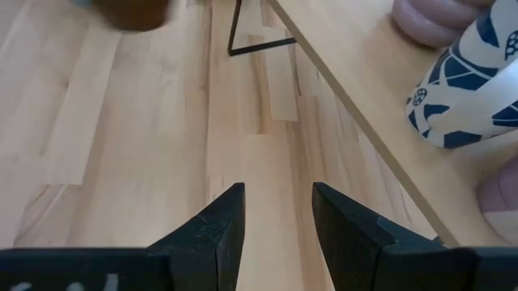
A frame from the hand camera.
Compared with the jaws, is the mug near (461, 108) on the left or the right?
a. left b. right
b
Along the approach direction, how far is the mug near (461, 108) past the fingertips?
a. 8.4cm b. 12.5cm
a
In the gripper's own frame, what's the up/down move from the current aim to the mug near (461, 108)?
Up: 1.8cm.
